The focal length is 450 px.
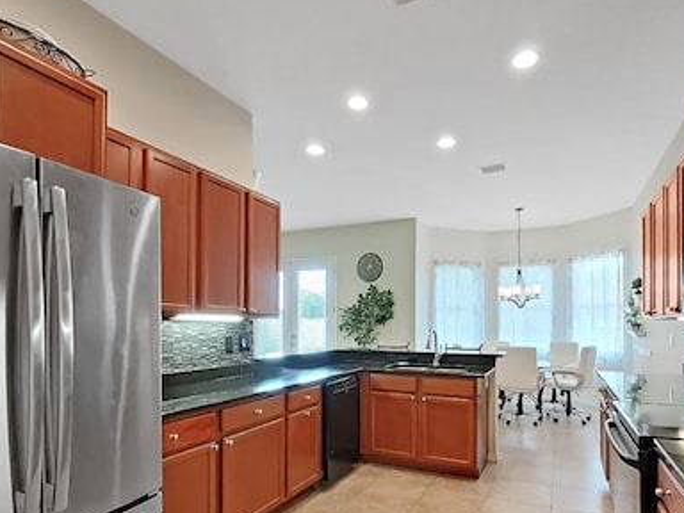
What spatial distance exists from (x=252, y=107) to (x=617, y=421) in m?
3.30

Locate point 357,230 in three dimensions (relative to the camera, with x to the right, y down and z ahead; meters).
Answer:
(0.28, -0.37, 7.70)

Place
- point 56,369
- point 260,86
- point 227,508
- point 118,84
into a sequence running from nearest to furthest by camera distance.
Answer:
point 56,369
point 227,508
point 118,84
point 260,86

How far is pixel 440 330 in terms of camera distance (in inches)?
298

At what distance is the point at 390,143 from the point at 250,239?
6.15 feet

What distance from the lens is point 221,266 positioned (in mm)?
2905

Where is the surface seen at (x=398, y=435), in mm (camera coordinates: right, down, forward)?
(502, 1598, 3726)

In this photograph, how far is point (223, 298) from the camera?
2.89 m

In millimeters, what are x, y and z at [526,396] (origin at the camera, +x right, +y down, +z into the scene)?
(3155, 2407, 7155)

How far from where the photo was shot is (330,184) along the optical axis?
561cm

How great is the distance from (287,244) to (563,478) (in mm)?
5985

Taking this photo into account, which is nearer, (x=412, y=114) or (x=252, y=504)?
(x=252, y=504)

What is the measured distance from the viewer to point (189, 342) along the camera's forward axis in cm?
304

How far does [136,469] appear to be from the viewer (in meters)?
1.51

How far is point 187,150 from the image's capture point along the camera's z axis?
3218 millimetres

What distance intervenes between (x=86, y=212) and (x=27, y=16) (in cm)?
146

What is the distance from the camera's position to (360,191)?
5.90 meters

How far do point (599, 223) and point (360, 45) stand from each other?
566 cm

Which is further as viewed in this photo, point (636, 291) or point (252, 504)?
point (636, 291)

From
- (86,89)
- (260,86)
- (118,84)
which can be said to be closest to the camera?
(86,89)

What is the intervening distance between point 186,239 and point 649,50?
301cm

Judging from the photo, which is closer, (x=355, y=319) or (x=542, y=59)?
(x=542, y=59)

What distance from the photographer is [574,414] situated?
5.85 m
